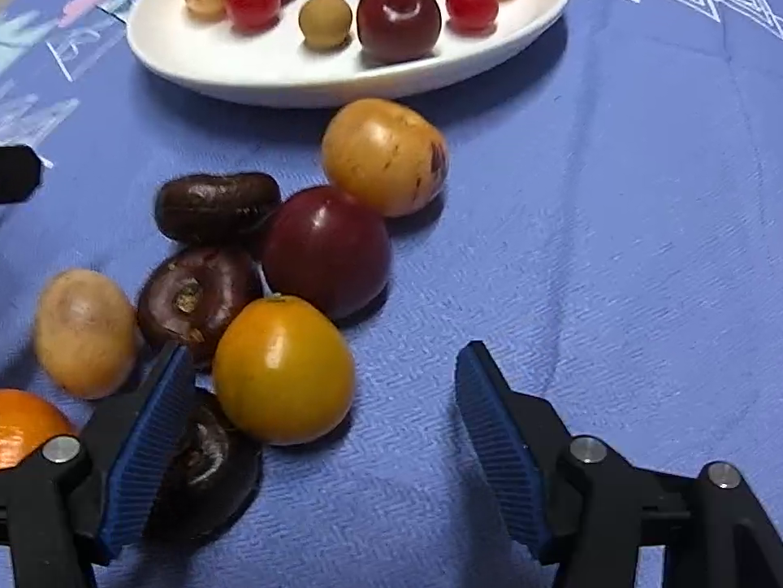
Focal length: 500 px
To get to the small round tan fruit at (84,324), must the orange at (283,364) move right or left in the picture?
left
Seen from the camera, does the white plate at (279,63) appear farther or closer than the small round tan fruit at (84,324)?
farther
From what you can see, is the orange at (283,364) too wide to fit between fingers opened to 27 millimetres? Write 1 for yes and 0 for no.
1
The small round tan fruit at (84,324) doesn't move. Which way, right or left, does the white plate at (279,63) need to travel in the image to reach it?
left
